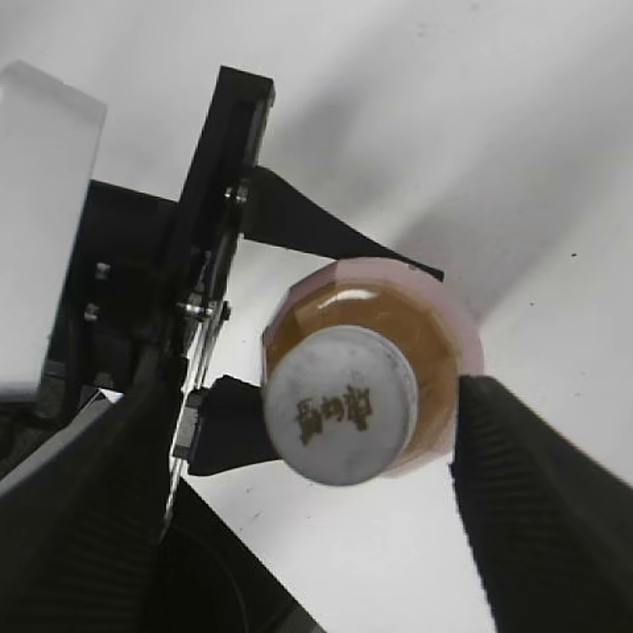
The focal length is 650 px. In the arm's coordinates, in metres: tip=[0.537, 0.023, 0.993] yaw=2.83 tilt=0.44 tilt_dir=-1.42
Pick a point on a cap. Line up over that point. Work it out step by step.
Cap: at (340, 406)
Going straight down, the gripper lands at: (321, 417)
Error right in the image ≈ 0.004 m
Error up in the image ≈ 0.002 m
Image right, in the arm's axes = (cos(yaw), sin(yaw)) = (cos(2.83), sin(2.83)) = (-0.952, 0.307)
Image up, in the arm's axes = (-sin(yaw), cos(yaw)) = (-0.307, -0.952)
Move = error right * image right + error up * image up = 0.004 * (-0.952, 0.307) + 0.002 * (-0.307, -0.952) = (-0.004, -0.001) m
New position = tip + move = (0.537, 0.023) + (-0.004, -0.001) = (0.533, 0.022) m
Distance to move = sqrt((-0.004)^2 + (-0.001)^2) = 0.004 m
Already lined up (within 0.02 m)? 0.004 < 0.02, so yes
